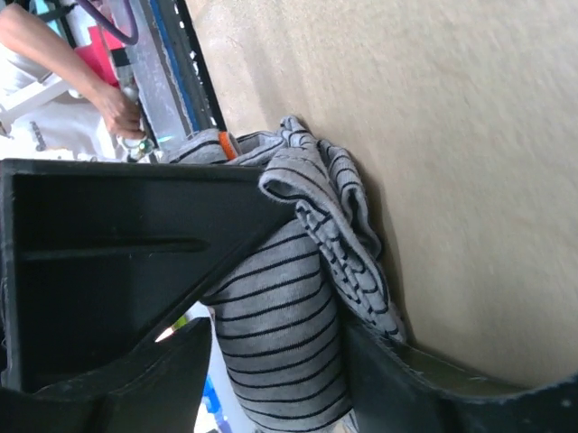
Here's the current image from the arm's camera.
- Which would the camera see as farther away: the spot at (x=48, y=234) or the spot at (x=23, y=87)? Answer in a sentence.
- Seen from the camera, of the spot at (x=48, y=234) and the spot at (x=23, y=87) the further one is the spot at (x=23, y=87).
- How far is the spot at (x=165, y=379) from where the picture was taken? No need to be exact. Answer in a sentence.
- The z-distance from the camera to the spot at (x=165, y=379) is 0.10 m.
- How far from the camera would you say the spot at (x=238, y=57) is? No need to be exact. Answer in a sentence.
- The distance from the camera to the spot at (x=238, y=57) comes out to 0.17 m.
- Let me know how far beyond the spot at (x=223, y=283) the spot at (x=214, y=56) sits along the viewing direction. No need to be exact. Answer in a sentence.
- The depth of the spot at (x=214, y=56) exceeds that of the spot at (x=223, y=283) by 0.08 m.
